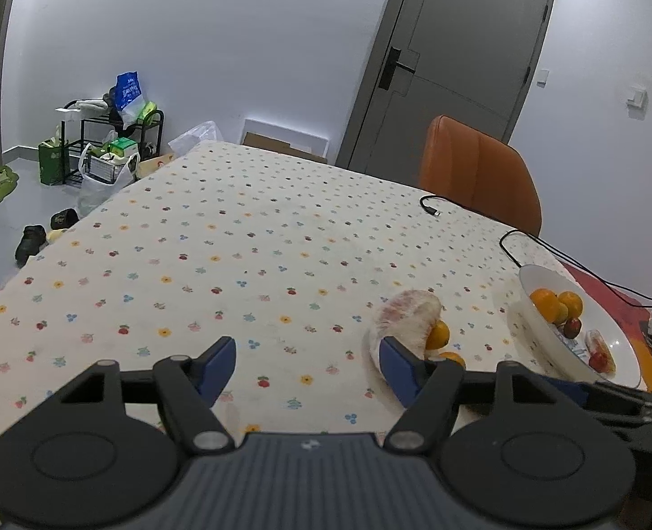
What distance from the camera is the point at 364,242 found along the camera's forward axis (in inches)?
13.86

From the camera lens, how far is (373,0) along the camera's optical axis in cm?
124.3

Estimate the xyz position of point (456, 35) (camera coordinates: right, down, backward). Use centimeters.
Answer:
(68.2, -116.2, -131.0)

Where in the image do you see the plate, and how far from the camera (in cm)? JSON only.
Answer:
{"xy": [538, 319], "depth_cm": 26.2}

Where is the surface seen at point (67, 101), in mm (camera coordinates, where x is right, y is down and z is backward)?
(-1596, -1023, -1422)

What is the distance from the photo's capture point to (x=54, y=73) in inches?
51.33

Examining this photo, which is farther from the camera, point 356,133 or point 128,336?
point 356,133

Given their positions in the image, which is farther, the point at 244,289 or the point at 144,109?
the point at 144,109

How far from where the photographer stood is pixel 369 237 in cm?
36.4

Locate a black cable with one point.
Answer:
(545,245)

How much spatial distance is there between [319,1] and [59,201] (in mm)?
1734

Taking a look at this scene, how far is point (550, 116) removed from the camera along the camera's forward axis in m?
1.23

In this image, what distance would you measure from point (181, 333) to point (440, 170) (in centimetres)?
59.5

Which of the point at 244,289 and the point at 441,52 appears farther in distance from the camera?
the point at 441,52

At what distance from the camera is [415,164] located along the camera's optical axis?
5.568 ft

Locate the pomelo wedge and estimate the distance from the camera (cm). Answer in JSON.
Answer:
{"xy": [403, 319], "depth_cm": 22.3}

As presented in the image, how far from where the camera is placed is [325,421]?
0.17 m

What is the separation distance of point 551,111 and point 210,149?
1.59 metres

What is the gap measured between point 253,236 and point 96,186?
144.4cm

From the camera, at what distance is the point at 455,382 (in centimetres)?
8.6
